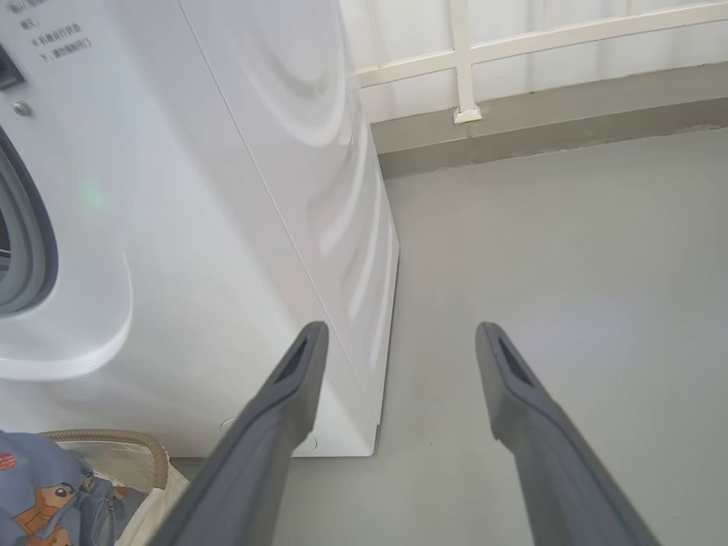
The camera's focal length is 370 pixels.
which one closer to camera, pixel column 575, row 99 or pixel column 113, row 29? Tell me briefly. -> Pixel column 113, row 29, by the look of it.
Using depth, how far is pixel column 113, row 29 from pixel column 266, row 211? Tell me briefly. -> Looks like 12.3 cm.
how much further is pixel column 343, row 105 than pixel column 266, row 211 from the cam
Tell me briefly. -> Approximately 19.4 cm.
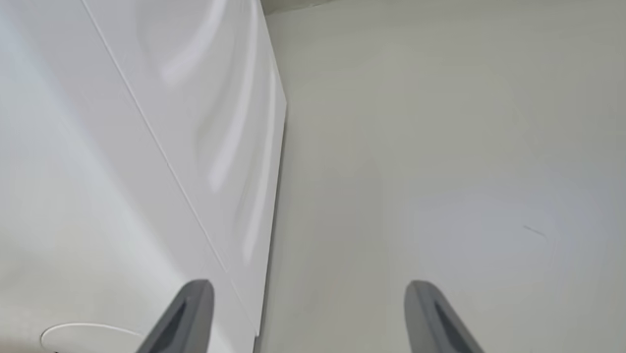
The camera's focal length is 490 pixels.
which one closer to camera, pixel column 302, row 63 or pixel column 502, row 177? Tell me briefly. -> Pixel column 502, row 177, by the look of it.
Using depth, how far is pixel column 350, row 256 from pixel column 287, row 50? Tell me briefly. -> Looks like 47.2 cm.
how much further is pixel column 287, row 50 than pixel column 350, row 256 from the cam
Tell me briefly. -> Approximately 35.1 cm.
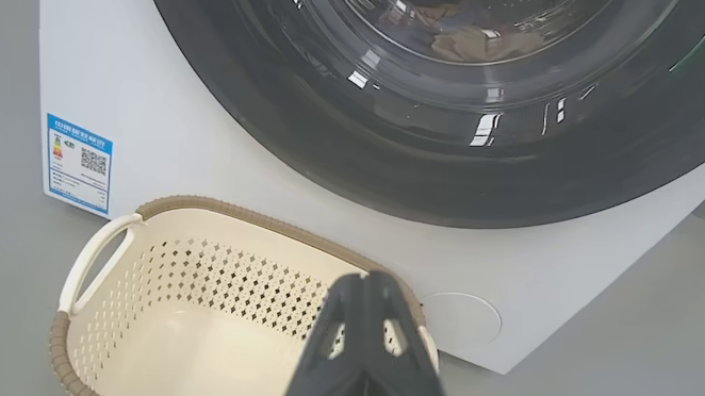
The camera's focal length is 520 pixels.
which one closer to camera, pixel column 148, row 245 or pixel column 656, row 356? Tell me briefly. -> Pixel column 148, row 245, by the look of it.
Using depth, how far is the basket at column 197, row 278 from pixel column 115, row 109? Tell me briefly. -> Looks like 18.8 cm.
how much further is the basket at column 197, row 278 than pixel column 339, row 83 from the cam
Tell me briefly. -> Approximately 14.3 cm.
